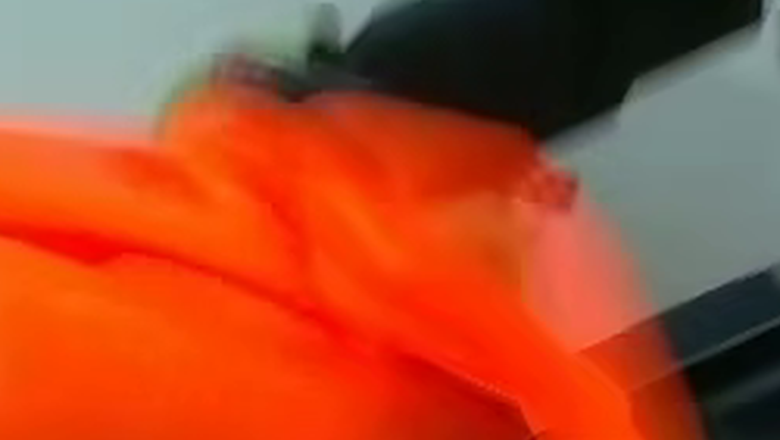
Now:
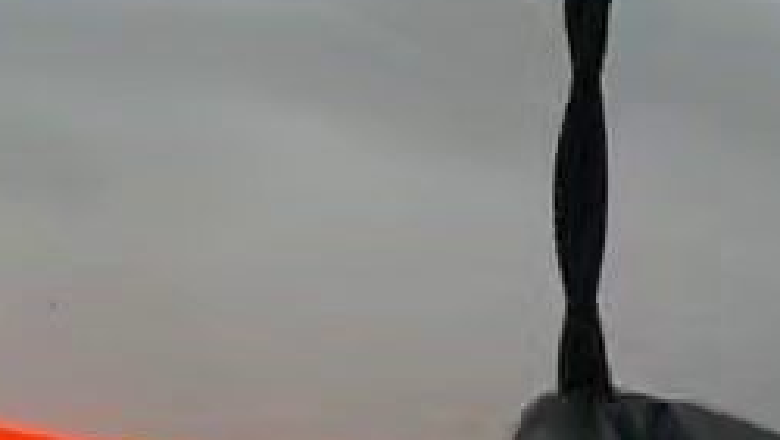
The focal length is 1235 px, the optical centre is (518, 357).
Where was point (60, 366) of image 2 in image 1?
hidden
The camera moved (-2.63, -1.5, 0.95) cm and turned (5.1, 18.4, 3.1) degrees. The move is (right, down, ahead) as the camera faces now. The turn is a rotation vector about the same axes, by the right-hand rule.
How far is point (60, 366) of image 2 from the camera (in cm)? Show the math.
In image 1: hidden, so can't triangulate
Estimated depth ≈ 18.6 cm
